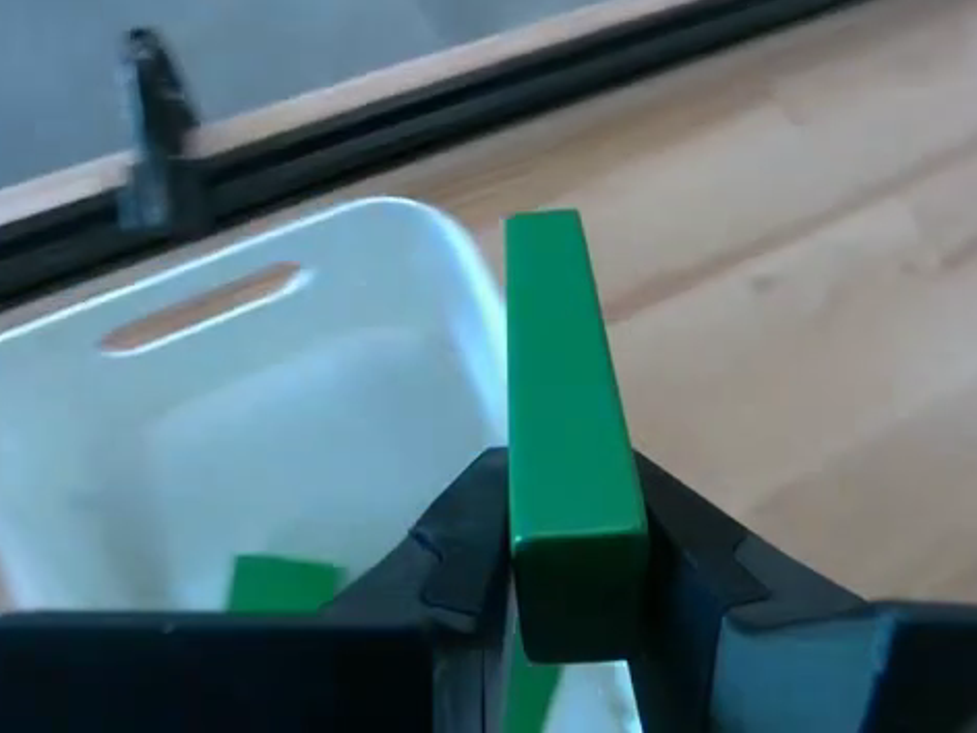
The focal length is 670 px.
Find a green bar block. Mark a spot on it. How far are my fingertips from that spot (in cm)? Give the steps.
Where the fingertips would meet: at (565, 483), depth ≈ 11.0 cm
Green bar block: at (566, 382), depth ≈ 9.1 cm
Forward = object depth − fingertip depth = 9.1 − 11.0 = -1.9 cm
Right of the fingertips ≈ -0.2 cm
Down from the fingertips ≈ -1.7 cm
Distance = √(forward² + right² + down²) = √((-1.9)² + (-0.2)² + (-1.7)²) = 2.6 cm
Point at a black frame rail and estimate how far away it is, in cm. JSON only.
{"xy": [150, 162], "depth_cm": 22.3}
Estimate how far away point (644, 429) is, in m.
0.260
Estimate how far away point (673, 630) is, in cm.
7.0
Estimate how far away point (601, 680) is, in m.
0.230
